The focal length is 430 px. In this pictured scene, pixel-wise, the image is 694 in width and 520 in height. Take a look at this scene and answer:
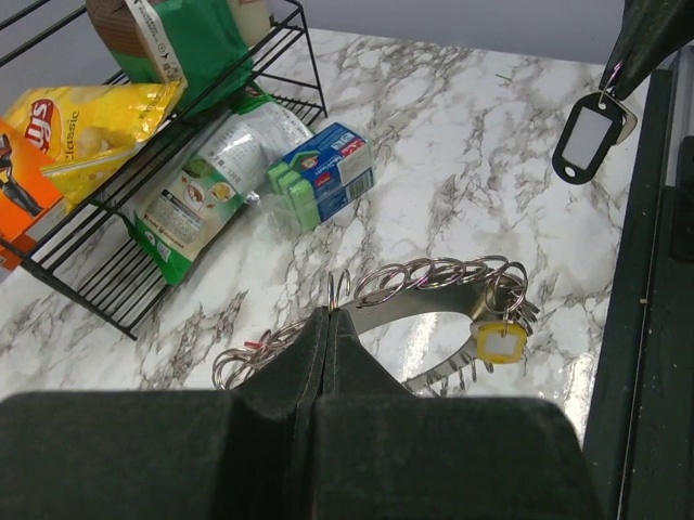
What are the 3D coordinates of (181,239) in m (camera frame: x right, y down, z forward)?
(-0.191, -0.029, 0.481)

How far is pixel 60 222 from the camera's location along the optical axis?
1.203ft

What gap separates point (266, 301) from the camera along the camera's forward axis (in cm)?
49.4

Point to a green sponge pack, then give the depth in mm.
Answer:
(326,174), 496 mm

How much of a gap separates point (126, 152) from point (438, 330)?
346 millimetres

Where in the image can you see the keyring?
[434,276]

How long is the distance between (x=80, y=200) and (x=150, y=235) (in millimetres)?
112

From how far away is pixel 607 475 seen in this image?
358mm

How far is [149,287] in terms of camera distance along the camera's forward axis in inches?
20.12

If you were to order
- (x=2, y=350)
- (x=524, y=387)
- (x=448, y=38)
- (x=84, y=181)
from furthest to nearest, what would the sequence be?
(x=448, y=38) → (x=2, y=350) → (x=524, y=387) → (x=84, y=181)

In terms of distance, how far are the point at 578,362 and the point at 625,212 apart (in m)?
0.21

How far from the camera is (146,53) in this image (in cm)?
40.1

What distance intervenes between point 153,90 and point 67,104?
0.09 m

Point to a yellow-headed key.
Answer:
(499, 342)

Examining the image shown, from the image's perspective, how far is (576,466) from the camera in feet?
0.10

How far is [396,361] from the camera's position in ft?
1.43

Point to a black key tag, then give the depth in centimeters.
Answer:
(588,132), 18.9 centimeters

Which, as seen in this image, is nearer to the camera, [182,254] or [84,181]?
[84,181]

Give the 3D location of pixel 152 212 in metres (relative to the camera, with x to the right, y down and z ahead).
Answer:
(-0.223, -0.059, 0.477)

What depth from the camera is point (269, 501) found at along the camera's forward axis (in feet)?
0.17

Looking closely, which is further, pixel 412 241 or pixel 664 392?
pixel 412 241
